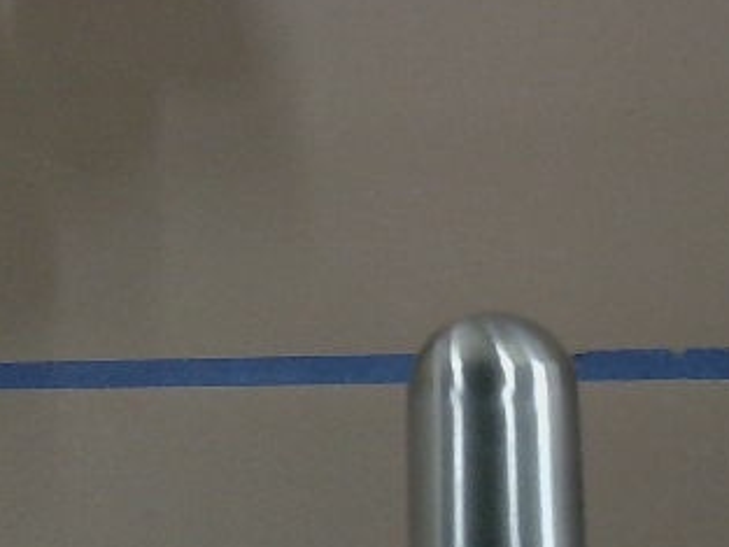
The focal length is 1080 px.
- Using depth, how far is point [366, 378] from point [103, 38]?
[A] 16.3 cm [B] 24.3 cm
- A
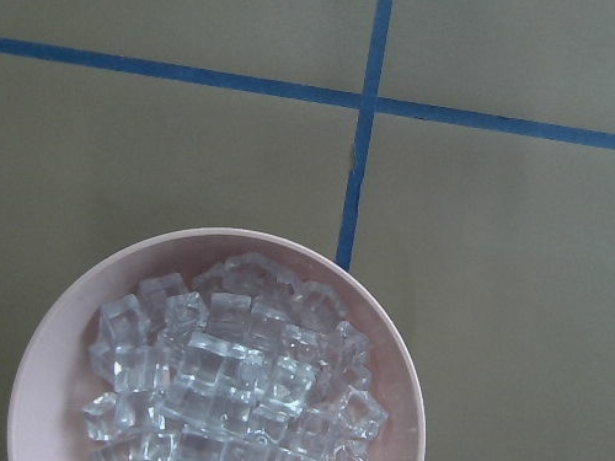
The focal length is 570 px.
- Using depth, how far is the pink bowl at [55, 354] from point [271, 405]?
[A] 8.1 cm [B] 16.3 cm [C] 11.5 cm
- C
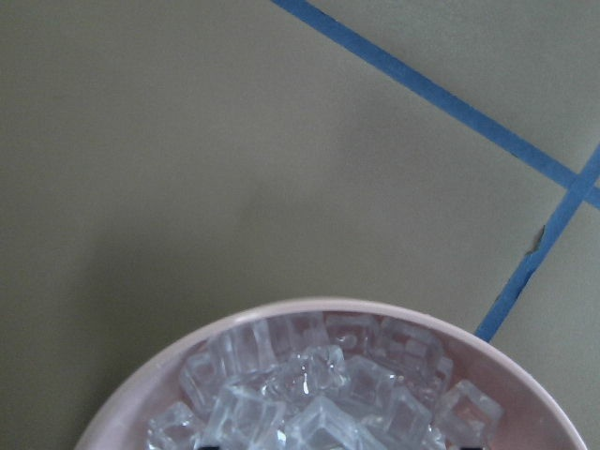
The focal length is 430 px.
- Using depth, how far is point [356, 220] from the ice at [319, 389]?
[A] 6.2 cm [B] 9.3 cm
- B
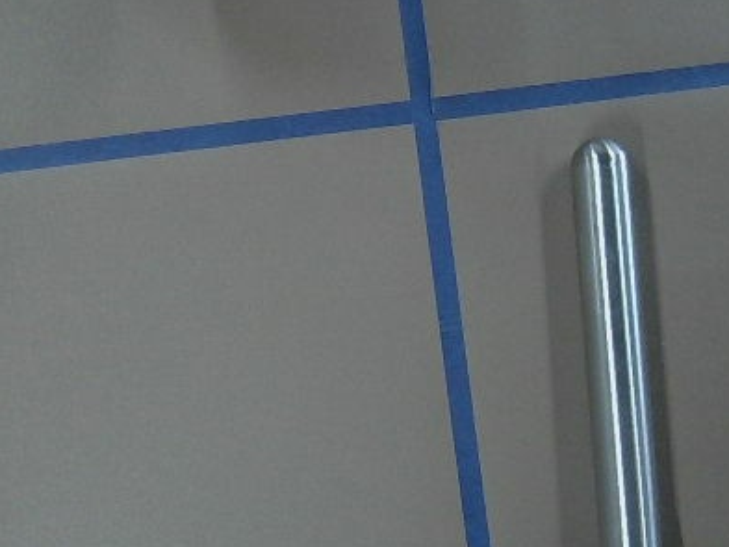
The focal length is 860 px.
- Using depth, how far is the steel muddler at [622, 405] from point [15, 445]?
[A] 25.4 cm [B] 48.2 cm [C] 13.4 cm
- A
